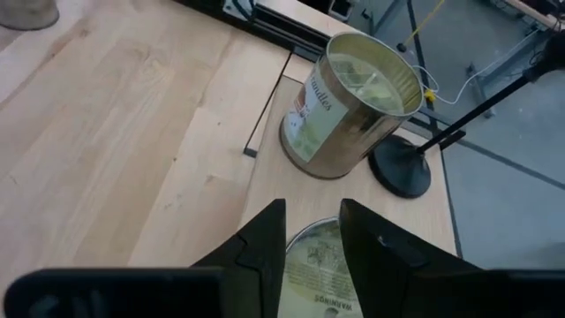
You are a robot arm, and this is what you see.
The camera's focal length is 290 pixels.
> What move in the plane normal to the approach direction makes the tool tip face the can near (357, 101) head-on? Roughly is fine. Reply in plain English.
The sideways and vertical offset from the gripper's axis to the can near (357, 101) is 35 millimeters right and 28 millimeters up.
